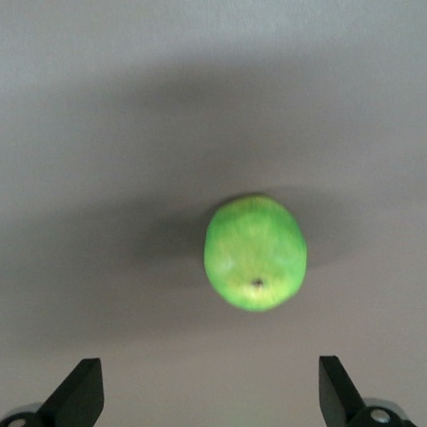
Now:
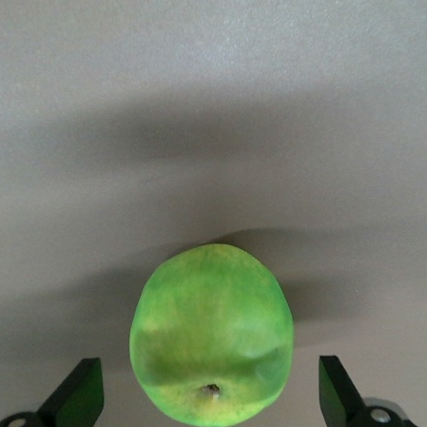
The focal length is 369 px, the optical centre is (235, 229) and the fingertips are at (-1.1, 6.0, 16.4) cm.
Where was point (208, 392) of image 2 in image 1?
[256, 285]
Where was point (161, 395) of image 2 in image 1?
[226, 285]
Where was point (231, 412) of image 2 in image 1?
[269, 298]
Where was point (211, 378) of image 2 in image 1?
[258, 275]
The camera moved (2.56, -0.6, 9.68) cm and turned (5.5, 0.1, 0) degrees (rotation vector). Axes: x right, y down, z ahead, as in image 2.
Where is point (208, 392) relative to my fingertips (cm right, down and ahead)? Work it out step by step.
Match in image 1: (256, 285)
Lens distortion: small
With the camera's turn undone = (256, 285) rotated by (-5.5, -0.1, 0) degrees = (256, 322)
Disparity in y = 322 - 392 = -70 px
Pixels from centre = 322 - 229 = 93 px
Depth = (focal length · move down - pixels from centre · move ahead) / disparity = (369 · (-0.6) - 93 · 9.68) / (-70) = (-221.4 - 900.24) / (-70) = -1121.64 / (-70) = 16.0 cm
Right of the camera = (x - centre x) · depth / focal length = (208 - 235) · 16.0 / 369 = -1.2 cm
Down from the camera = (y - centre y) · depth / focal length = (392 - 229) · 16.0 / 369 = 7.1 cm
Offset = (right, down, depth) - fingertips = (-1.2, 7.1, 16.0) - (-1.1, 6.0, 16.4) = (-0.1, 1.1, -0.4) cm
Between the fingers? maybe
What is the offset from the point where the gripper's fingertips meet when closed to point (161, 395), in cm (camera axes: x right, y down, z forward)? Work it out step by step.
Match in image 1: (226, 285)
Lens distortion: small
With the camera's turn undone = (226, 285) rotated by (-5.5, -0.1, 0) degrees = (225, 322)
Disparity in y = 322 - 395 = -73 px
Pixels from centre = 322 - 229 = 93 px
Depth = (focal length · move down - pixels from centre · move ahead) / disparity = (369 · (-0.6) - 93 · 9.68) / (-73) = (-221.4 - 900.24) / (-73) = -1121.64 / (-73) = 15.4 cm
Right of the camera = (x - centre x) · depth / focal length = (161 - 235) · 15.4 / 369 = -3.1 cm
Down from the camera = (y - centre y) · depth / focal length = (395 - 229) · 15.4 / 369 = 6.9 cm
Offset = (right, down, depth) - fingertips = (-3.1, 6.9, 15.4) - (-1.1, 6.0, 16.4) = (-2.0, 0.9, -1.0) cm
Between the fingers? maybe
